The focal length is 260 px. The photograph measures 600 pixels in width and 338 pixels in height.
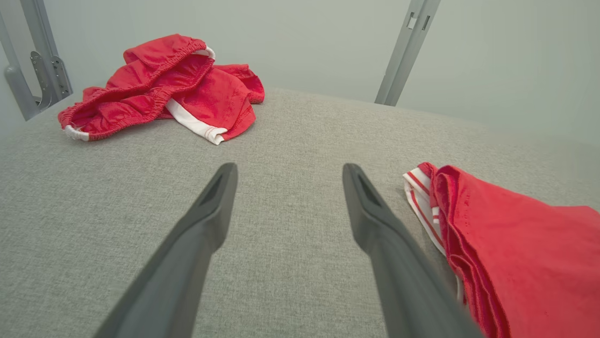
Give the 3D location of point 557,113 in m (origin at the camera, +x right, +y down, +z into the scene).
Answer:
(0.622, -0.133, 0.645)

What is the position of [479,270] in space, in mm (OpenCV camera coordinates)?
(131, 74, 200)

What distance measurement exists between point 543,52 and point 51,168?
0.86m

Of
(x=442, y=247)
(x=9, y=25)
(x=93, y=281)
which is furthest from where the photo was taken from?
(x=9, y=25)

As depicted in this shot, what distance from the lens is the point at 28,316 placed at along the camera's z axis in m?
0.14

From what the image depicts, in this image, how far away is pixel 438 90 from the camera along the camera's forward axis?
0.64 metres

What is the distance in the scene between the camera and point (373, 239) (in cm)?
8.3

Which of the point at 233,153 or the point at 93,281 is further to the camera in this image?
the point at 233,153

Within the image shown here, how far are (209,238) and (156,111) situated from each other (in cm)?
25.3

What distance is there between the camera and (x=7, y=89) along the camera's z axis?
54.9cm

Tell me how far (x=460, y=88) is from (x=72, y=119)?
0.73 metres

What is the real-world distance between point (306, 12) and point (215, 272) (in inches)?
22.05

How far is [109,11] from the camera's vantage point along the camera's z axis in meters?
0.57

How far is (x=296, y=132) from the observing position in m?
0.33

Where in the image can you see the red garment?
[530,262]

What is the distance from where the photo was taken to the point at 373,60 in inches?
23.87

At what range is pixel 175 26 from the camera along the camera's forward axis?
0.59 m

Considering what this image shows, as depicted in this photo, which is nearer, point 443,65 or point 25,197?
point 25,197
